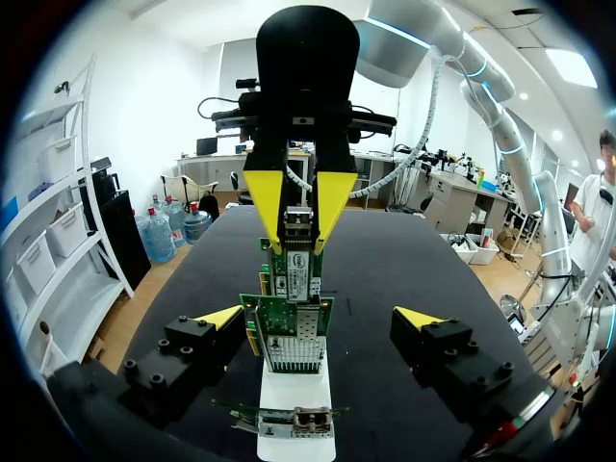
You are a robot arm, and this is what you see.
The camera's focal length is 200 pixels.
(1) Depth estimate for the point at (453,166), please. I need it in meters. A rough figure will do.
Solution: 2.22 meters.
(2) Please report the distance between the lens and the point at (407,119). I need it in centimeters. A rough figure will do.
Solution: 241 centimeters from the camera.
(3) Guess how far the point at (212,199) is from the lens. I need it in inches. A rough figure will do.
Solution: Approximately 74 inches.
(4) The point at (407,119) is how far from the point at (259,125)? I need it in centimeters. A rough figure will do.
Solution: Estimated: 311 centimeters.
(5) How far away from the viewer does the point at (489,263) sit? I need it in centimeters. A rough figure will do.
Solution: Roughly 167 centimeters.
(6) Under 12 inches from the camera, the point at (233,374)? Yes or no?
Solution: yes
